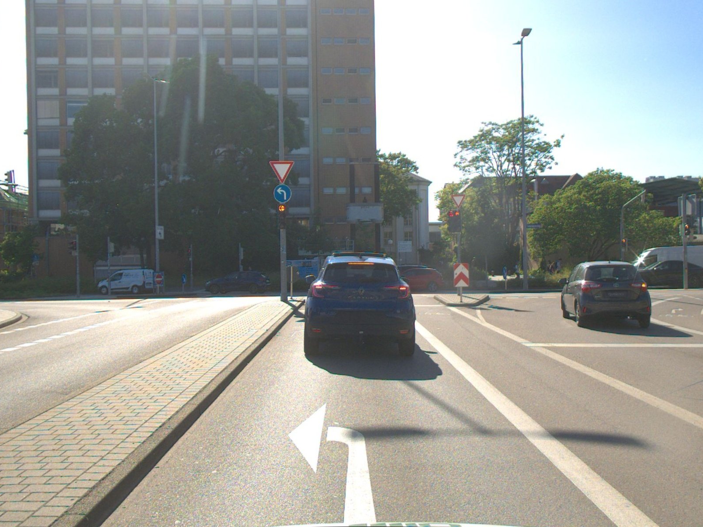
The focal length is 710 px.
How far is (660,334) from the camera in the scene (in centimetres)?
1501

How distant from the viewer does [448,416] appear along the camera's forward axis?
279 inches

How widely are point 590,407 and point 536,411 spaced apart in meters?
0.70

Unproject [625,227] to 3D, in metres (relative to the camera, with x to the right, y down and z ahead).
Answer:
(19.93, -2.52, 51.18)

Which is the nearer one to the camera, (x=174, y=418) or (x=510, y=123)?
(x=174, y=418)

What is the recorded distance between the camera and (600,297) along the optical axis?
1618 centimetres

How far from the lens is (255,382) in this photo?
8.82 m

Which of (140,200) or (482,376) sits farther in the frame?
(140,200)

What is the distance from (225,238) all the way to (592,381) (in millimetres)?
53883

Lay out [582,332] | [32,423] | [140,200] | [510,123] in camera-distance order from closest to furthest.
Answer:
[32,423]
[582,332]
[140,200]
[510,123]

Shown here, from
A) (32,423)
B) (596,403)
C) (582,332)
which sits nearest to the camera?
(32,423)

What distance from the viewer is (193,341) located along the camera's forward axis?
1218 centimetres

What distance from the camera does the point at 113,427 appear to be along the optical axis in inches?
236

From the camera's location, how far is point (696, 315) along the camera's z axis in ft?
63.5

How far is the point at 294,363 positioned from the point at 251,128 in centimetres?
5408

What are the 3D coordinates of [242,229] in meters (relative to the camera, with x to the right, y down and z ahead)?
(-9.88, -2.93, 64.67)

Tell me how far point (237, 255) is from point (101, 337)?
48821 mm

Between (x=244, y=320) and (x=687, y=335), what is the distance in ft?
31.8

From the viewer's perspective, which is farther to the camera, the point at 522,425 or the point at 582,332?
the point at 582,332

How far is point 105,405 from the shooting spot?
22.6 ft

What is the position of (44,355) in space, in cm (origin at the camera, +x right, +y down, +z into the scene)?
(-518, 148, 1210)

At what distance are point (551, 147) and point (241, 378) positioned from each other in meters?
74.7

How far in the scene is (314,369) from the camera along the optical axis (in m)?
10.1
